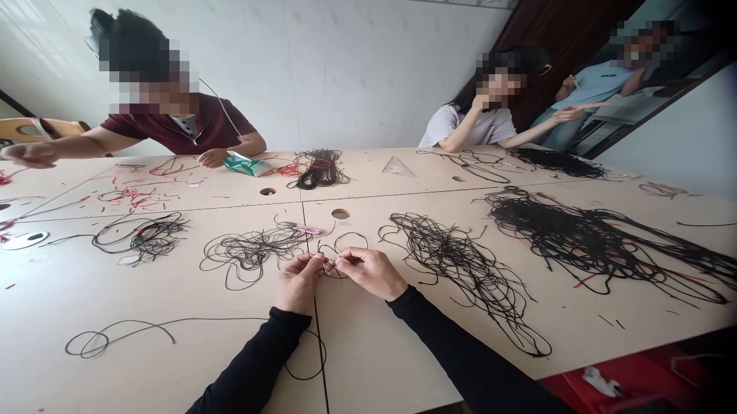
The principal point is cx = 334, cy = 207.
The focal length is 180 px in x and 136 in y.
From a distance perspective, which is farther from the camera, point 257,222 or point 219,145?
point 219,145

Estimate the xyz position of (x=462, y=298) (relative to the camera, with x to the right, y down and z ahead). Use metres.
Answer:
(0.226, 0.213, 0.321)

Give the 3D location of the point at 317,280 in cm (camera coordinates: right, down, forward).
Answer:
(-3.0, 17.5, 33.1)

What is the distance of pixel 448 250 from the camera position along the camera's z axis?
0.405 m

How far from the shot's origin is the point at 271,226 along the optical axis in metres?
0.458

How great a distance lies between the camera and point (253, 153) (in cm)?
80.7

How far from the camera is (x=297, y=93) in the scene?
152.3 centimetres

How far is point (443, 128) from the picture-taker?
3.033 ft

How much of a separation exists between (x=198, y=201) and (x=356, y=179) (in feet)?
1.713

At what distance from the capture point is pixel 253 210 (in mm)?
517

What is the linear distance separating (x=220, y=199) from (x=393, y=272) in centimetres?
54.9

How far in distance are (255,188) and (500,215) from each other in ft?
2.465

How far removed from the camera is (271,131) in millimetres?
1782

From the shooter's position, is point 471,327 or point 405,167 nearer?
point 471,327

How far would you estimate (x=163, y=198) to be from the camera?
559 mm

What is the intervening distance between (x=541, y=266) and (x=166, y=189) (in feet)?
3.407

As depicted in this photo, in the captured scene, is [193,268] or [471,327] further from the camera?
[193,268]

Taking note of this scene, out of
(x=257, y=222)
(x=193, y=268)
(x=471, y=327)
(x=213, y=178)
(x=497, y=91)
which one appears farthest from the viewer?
(x=497, y=91)

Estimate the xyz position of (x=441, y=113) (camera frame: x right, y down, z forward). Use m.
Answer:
(0.561, -0.655, 0.945)

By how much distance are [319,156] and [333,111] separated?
1.121 m

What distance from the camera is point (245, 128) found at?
842 millimetres

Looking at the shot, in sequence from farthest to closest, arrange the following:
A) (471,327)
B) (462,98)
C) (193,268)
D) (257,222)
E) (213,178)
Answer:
(462,98), (213,178), (257,222), (193,268), (471,327)

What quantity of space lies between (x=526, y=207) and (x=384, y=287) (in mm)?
589
